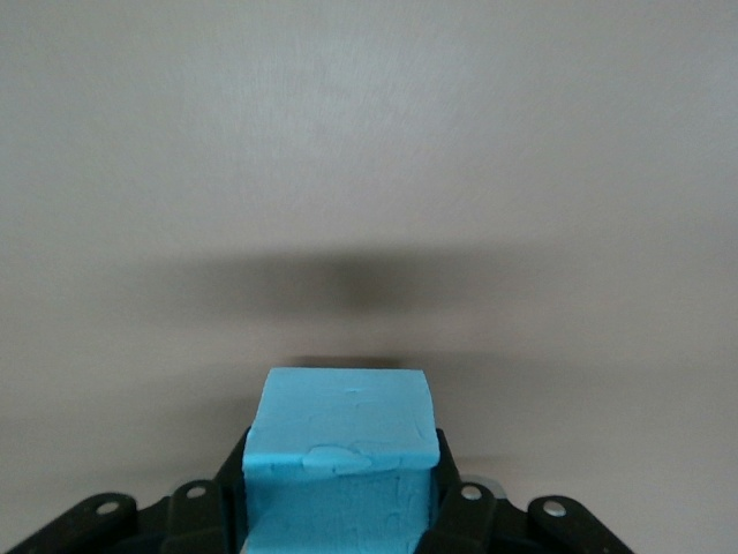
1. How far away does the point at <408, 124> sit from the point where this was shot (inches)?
7.4 in.
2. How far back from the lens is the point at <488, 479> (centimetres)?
21.8 cm.
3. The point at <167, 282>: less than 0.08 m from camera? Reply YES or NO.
NO.
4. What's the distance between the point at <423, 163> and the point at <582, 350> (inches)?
4.6 in.
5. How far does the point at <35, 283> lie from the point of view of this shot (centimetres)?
19.3 cm.
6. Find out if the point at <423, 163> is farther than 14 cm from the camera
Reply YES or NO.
YES.
